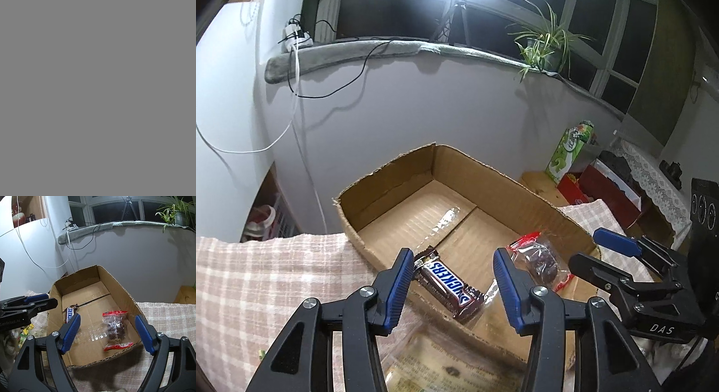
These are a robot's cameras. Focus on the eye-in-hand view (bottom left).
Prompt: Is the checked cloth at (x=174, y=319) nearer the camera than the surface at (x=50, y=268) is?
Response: Yes

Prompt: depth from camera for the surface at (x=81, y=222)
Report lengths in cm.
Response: 95.6 cm

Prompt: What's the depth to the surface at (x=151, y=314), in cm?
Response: 19.1 cm

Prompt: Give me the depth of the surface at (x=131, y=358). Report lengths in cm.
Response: 13.8 cm

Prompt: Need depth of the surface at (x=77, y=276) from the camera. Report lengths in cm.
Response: 30.4 cm

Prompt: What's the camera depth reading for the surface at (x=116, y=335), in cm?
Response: 15.4 cm

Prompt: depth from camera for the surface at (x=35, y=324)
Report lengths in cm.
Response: 25.2 cm

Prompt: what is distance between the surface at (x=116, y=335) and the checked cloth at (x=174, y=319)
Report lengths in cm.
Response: 14.9 cm

